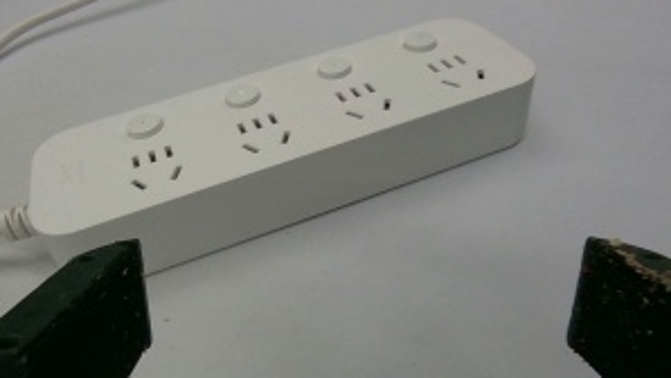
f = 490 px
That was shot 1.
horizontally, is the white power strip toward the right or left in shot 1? left
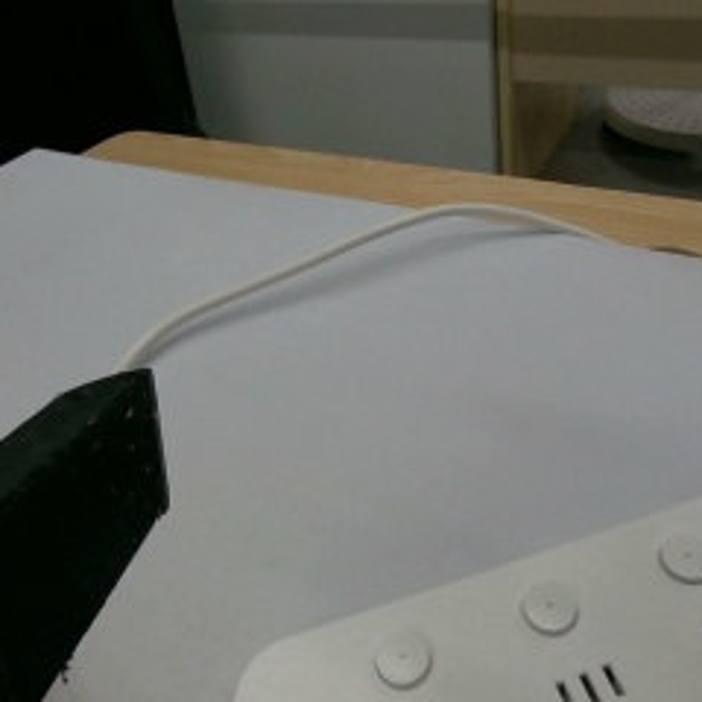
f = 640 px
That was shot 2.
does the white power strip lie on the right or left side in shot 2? right
